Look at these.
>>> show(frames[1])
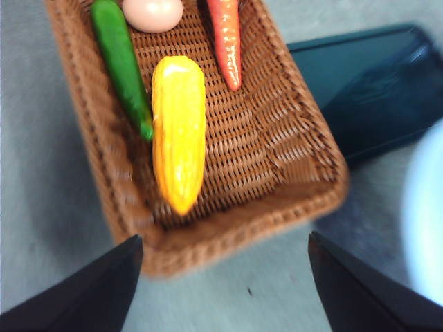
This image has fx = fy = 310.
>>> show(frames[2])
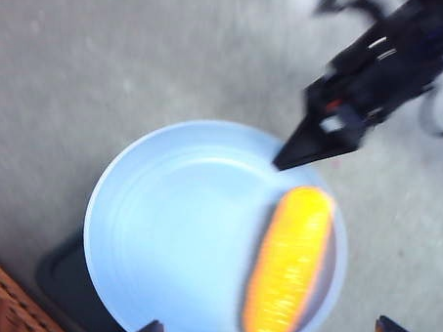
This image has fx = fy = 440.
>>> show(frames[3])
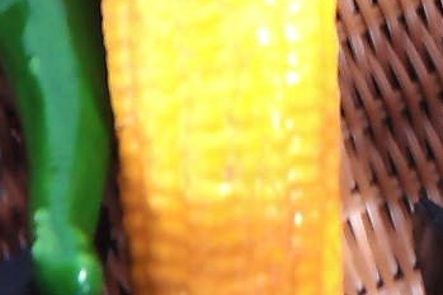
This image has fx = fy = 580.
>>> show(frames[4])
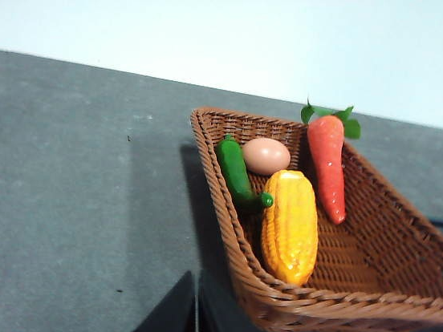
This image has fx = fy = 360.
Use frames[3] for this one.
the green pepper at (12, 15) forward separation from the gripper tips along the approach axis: 7 millimeters.
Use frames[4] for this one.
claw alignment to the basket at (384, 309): Right by 111 millimeters; down by 72 millimeters.
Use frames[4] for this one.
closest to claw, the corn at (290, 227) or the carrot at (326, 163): The corn.
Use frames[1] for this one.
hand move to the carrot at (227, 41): Left by 0 millimeters; up by 77 millimeters; forward by 236 millimeters.
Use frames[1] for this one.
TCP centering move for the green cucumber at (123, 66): Left by 95 millimeters; up by 56 millimeters.
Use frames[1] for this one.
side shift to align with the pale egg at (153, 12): Left by 73 millimeters.
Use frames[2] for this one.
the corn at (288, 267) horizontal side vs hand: Right.
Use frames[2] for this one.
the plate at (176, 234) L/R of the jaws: Left.
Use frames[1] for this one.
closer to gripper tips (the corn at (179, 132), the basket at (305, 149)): The corn.
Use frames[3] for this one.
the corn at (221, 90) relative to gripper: Left by 8 millimeters; up by 33 millimeters; back by 10 millimeters.
